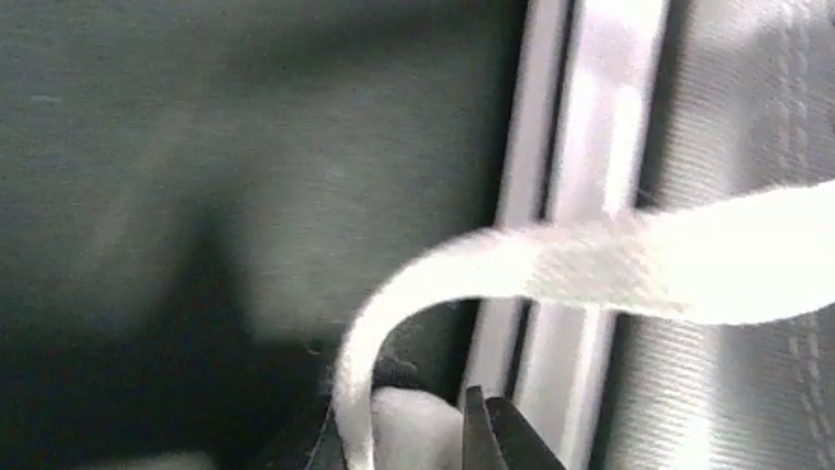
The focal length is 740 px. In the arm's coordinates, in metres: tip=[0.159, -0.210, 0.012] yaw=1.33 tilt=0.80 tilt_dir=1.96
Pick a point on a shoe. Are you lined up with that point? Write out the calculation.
Shoe: at (750, 174)
Spot straight below the gripper: (407, 434)
Error right in the image ≈ 0.041 m
Error up in the image ≈ 0.034 m
Image right, in the arm's axes = (cos(yaw), sin(yaw)) = (cos(1.33), sin(1.33)) = (0.238, 0.971)
Image up, in the arm's axes = (-sin(yaw), cos(yaw)) = (-0.971, 0.238)
Move = error right * image right + error up * image up = 0.041 * (0.238, 0.971) + 0.034 * (-0.971, 0.238) = (-0.023, 0.048) m
Goal = tip + move = (0.159, -0.210) + (-0.023, 0.048) = (0.136, -0.162) m
Distance to move = sqrt((-0.023)^2 + 0.048^2) = 0.053 m
Lined up (within 0.02 m)? 0.053 >= 0.02, so no
